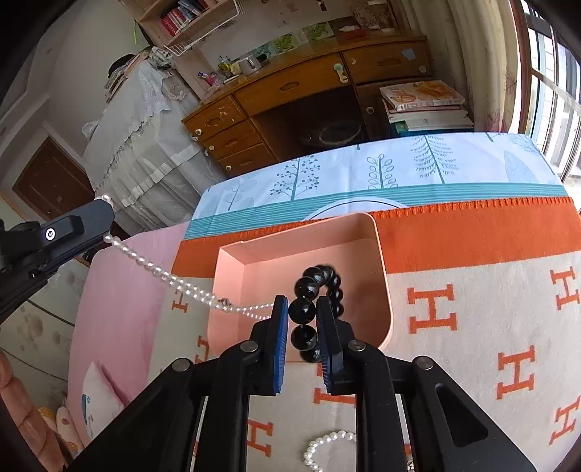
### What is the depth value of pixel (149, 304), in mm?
About 574 millimetres from the camera.

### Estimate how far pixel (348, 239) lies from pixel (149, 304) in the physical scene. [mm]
Roughly 661 millimetres in a straight line.

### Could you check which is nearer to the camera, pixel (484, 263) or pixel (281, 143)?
I'd say pixel (484, 263).

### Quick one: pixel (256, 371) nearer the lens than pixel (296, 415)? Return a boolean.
True

